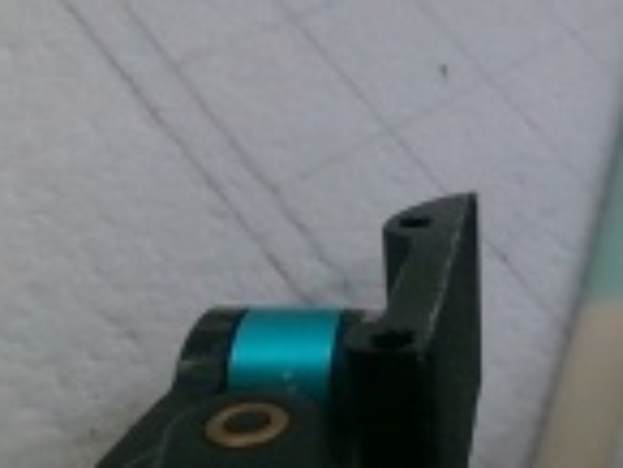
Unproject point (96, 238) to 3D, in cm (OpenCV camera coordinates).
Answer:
(-2.5, 0.1, 12.4)

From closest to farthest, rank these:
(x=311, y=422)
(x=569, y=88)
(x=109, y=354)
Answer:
(x=311, y=422)
(x=109, y=354)
(x=569, y=88)

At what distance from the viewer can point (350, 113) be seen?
5.44 inches

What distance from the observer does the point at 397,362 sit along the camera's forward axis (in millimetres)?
71

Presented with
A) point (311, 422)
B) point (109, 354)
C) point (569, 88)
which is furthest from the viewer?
point (569, 88)

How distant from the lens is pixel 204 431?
0.230 feet

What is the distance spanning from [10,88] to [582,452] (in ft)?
0.289

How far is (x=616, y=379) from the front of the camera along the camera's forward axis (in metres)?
0.120

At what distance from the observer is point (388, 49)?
145mm

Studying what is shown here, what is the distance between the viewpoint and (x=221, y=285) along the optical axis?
0.123 metres

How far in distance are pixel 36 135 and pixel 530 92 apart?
0.070m

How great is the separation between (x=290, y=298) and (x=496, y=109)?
4.5cm

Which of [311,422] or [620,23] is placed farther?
[620,23]

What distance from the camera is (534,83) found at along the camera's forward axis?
145 millimetres

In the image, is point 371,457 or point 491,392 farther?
point 491,392

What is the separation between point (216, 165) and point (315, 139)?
1.4 centimetres

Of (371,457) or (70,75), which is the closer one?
(371,457)

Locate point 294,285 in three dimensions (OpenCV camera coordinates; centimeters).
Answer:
(-0.2, 0.7, 12.3)

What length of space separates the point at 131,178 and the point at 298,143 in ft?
0.073

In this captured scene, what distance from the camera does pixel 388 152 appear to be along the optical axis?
0.444 feet

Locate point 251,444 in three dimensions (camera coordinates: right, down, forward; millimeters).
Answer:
(-4, 15, 68)

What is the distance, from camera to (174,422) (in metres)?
0.072

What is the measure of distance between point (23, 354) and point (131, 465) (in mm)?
46
